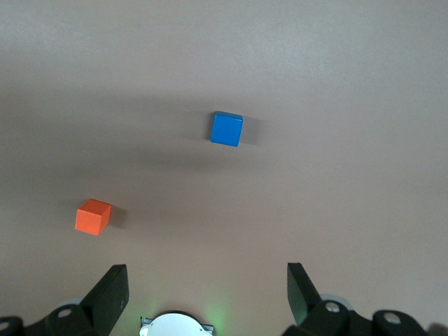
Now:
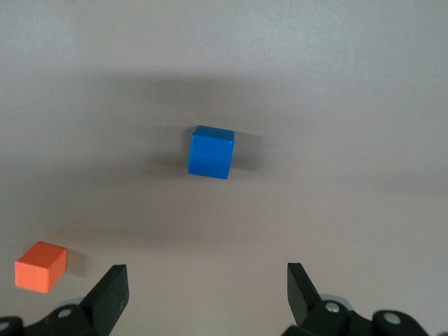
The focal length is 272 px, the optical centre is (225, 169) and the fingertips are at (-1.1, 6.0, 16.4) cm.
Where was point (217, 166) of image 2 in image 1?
[230, 137]
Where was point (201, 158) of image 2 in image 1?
[220, 132]
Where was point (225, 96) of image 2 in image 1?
[236, 91]
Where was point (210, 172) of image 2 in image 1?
[225, 141]
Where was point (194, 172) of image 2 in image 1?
[214, 141]
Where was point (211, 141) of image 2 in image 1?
[227, 119]
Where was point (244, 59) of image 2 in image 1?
[250, 66]
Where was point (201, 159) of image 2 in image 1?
[219, 132]
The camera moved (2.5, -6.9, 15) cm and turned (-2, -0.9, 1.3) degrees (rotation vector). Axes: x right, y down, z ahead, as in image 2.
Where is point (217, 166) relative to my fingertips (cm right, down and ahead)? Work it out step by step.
Match in image 1: (230, 137)
Lens distortion: small
Without the rotation = (230, 137) rotated by (2, 0.9, -1.3) degrees = (233, 127)
Parallax in y = 127 - 166 = -39 px
Pixels from centre = 127 - 169 = -42 px
Depth = (focal length * move down - pixels from centre * move ahead) / parallax = (272 * (-6.9) - (-42) * 15) / (-39) = (-1876.8 - (-630)) / (-39) = -1246.8 / (-39) = 32.0 cm
Right of the camera = (x - centre x) * depth / focal length = (217 - 225) * 32.0 / 272 = -0.9 cm
Down from the camera = (y - centre y) * depth / focal length = (166 - 169) * 32.0 / 272 = -0.4 cm
Offset = (right, down, depth) - fingertips = (-0.9, -0.4, 32.0) - (-1.1, 6.0, 16.4) = (0.2, -6.4, 15.6) cm
Between the fingers? no
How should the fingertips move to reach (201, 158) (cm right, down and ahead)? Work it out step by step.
Match in image 1: (220, 132)
Lens distortion: small
Without the rotation = (220, 132) rotated by (2, 0.9, -1.3) degrees = (223, 122)
Parallax in y = 122 - 158 = -36 px
Pixels from centre = 122 - 169 = -47 px
Depth = (focal length * move down - pixels from centre * move ahead) / parallax = (272 * (-6.9) - (-47) * 15) / (-36) = (-1876.8 - (-705)) / (-36) = -1171.8 / (-36) = 32.5 cm
Right of the camera = (x - centre x) * depth / focal length = (201 - 225) * 32.5 / 272 = -2.9 cm
Down from the camera = (y - centre y) * depth / focal length = (158 - 169) * 32.5 / 272 = -1.3 cm
Offset = (right, down, depth) - fingertips = (-2.9, -1.3, 32.5) - (-1.1, 6.0, 16.4) = (-1.8, -7.3, 16.1) cm
Between the fingers? no
